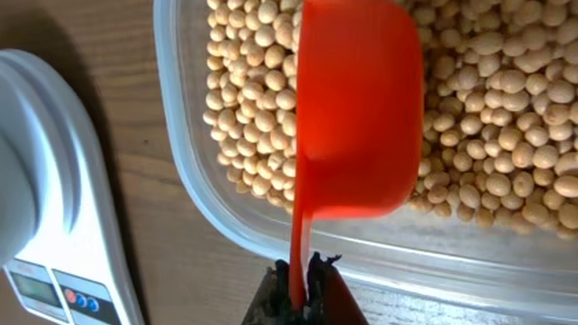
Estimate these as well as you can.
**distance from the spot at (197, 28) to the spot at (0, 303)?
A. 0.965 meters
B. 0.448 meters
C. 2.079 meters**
B. 0.448 meters

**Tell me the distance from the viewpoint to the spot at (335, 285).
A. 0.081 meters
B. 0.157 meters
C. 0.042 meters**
A. 0.081 meters

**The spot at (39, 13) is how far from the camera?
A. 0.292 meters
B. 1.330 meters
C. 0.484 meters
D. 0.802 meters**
A. 0.292 meters

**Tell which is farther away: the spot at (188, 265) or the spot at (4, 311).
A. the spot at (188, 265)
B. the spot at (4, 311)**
B. the spot at (4, 311)

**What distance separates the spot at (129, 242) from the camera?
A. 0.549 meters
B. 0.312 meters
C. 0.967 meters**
B. 0.312 meters

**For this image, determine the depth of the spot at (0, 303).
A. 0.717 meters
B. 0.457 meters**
B. 0.457 meters

